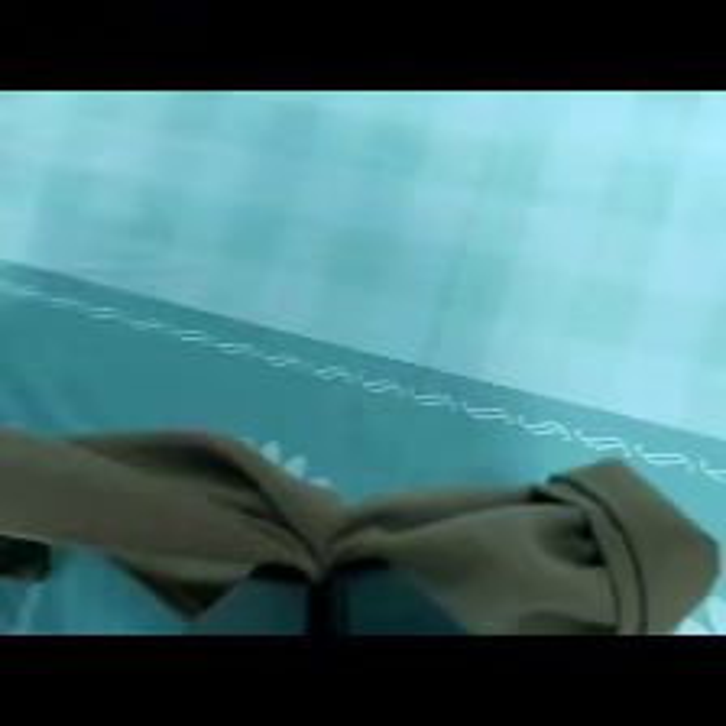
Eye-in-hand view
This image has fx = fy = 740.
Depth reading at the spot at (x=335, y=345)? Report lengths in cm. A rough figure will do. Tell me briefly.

The depth is 51 cm.

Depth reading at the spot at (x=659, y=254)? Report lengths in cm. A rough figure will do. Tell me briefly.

The depth is 47 cm.

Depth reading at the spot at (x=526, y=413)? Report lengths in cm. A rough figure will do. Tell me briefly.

The depth is 47 cm.

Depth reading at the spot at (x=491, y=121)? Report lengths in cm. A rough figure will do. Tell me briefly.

The depth is 51 cm.

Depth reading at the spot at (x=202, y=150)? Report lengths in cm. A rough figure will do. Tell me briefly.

The depth is 55 cm.

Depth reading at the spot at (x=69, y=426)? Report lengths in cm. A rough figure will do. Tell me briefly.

The depth is 53 cm.

